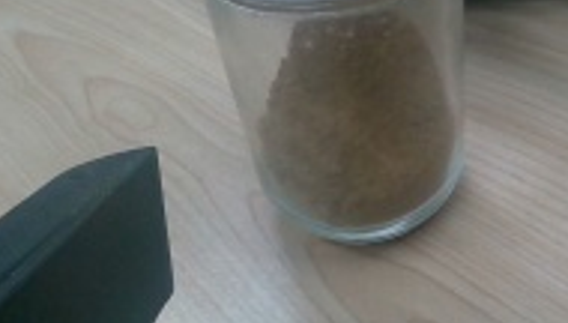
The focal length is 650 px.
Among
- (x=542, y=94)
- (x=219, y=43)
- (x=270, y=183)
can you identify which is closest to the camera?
(x=219, y=43)

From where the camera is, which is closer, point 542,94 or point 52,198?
point 52,198

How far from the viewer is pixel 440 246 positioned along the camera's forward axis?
0.169m

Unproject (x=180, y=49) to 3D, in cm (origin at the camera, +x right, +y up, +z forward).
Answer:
(-3.8, 4.3, 25.9)

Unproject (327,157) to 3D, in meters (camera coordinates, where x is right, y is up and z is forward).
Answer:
(0.010, 0.001, 0.148)

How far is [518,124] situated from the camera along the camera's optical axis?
0.195 meters

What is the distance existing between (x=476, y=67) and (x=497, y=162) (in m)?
0.048

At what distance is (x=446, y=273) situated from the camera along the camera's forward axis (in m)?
0.162

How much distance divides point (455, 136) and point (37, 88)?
16.3 cm

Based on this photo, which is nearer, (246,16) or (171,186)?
(246,16)

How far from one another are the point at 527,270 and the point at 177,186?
10.5cm

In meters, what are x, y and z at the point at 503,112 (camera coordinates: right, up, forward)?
(0.071, 0.016, 0.200)

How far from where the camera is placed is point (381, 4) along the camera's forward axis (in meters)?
0.118

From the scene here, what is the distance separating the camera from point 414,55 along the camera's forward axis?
130 mm

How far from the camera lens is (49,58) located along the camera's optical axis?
0.268 metres

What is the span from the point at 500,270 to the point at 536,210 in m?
0.023

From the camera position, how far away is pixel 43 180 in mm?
216

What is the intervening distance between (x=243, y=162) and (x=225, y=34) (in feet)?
0.240

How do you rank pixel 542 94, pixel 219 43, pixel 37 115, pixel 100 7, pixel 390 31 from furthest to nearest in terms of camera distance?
pixel 100 7 > pixel 37 115 > pixel 542 94 > pixel 219 43 > pixel 390 31

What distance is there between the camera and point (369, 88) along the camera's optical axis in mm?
133

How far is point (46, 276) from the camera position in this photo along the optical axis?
0.073m

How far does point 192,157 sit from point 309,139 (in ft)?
0.247

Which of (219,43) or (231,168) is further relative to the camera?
(231,168)
